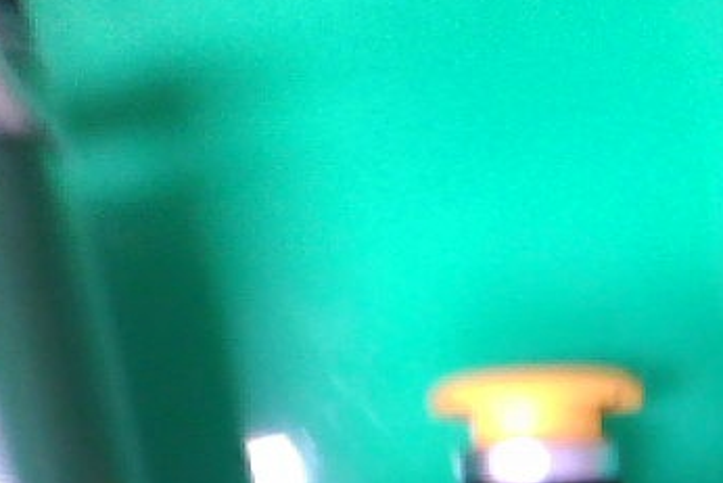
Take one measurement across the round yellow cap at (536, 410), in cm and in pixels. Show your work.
Real size ≈ 1.1 cm
Edges: (535, 367), (538, 438)
Apparent size = sqrt((538 - 535)^2 + (438 - 367)^2) = 71 px
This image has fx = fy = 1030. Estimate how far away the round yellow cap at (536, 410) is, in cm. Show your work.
Distance = focal length * real size / apparent size = 1030 * 1.1 / 71 = 16.0 cm
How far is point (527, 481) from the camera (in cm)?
15.9
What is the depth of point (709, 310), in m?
0.209
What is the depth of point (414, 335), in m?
0.204
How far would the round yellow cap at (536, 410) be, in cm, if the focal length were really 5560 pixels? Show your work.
Distance = focal length * real size / apparent size = 5560 * 1.1 / 71 = 86.1 cm
